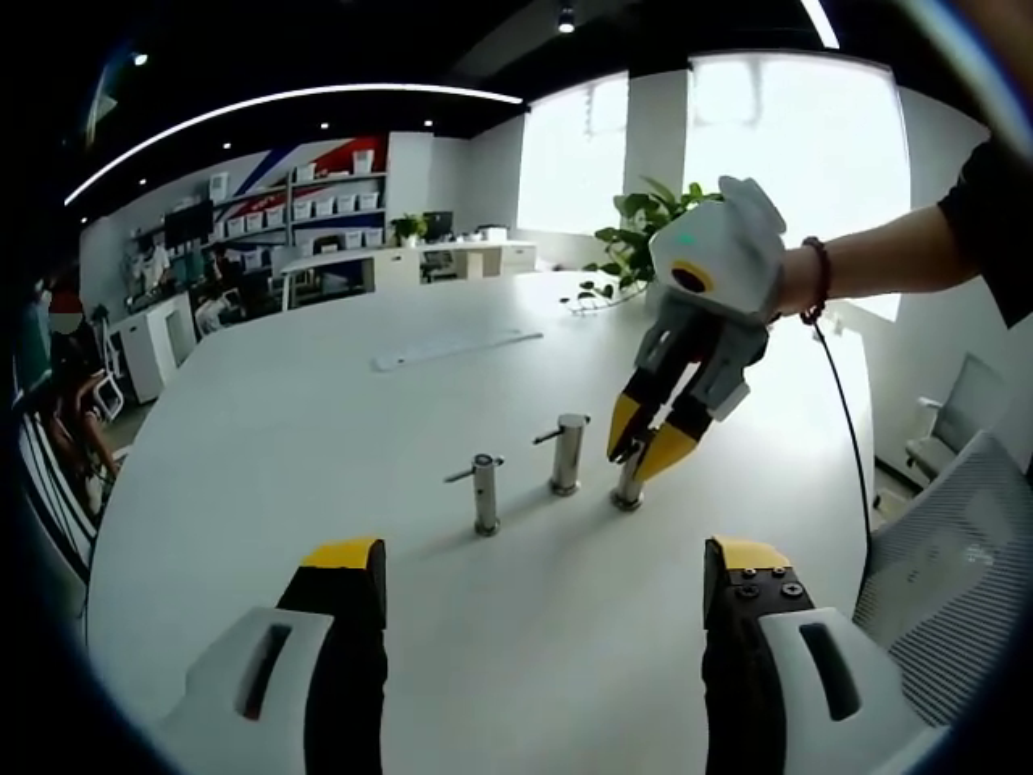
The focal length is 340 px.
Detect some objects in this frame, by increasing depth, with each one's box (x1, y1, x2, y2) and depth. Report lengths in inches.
1. green potted plant: [576, 176, 723, 305], 30.1 in
2. white desk: [281, 241, 536, 312], 99.3 in
3. green potted plant: [391, 213, 428, 247], 114.1 in
4. black computer monitor: [423, 212, 454, 242], 133.9 in
5. white storage bin: [353, 150, 374, 174], 147.5 in
6. white storage bin: [344, 229, 363, 250], 161.1 in
7. white storage bin: [365, 228, 384, 247], 167.9 in

